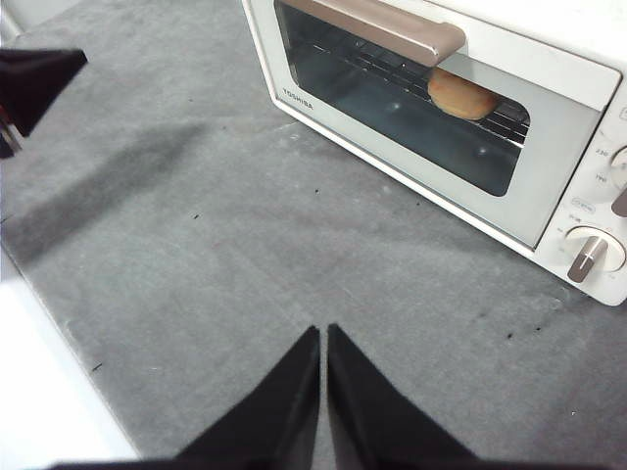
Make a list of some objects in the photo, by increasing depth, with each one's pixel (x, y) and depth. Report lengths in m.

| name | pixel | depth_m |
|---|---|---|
| white toaster oven | [446, 70] | 0.273 |
| brown bread bun | [458, 97] | 0.300 |

